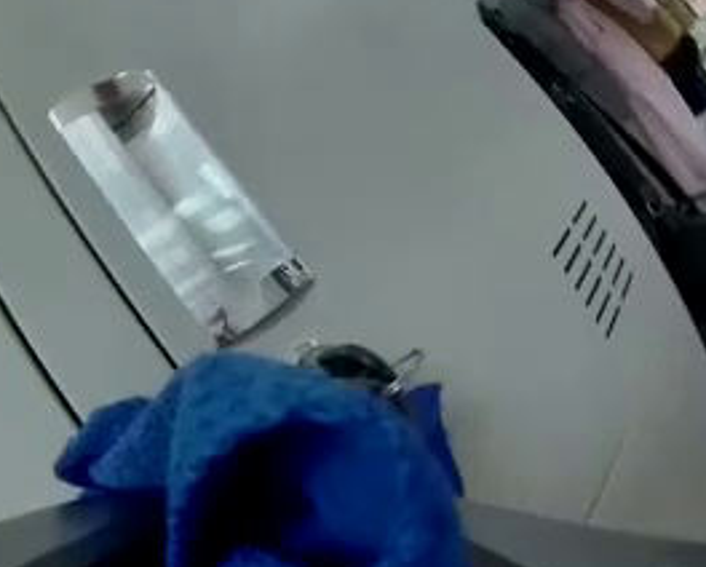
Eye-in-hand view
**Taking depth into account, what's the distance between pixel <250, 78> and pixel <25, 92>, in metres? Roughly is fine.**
That's roughly 0.09 meters.

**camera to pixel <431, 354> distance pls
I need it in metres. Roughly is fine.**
About 0.15 meters.

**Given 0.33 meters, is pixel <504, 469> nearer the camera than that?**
Yes.

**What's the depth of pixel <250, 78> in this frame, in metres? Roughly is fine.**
Somewhere near 0.15 meters.

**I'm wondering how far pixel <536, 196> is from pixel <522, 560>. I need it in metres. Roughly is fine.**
I'd say 0.19 meters.

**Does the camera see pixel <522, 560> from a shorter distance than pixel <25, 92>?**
Yes.

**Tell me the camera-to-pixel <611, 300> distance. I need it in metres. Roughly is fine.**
Somewhere near 0.23 meters.

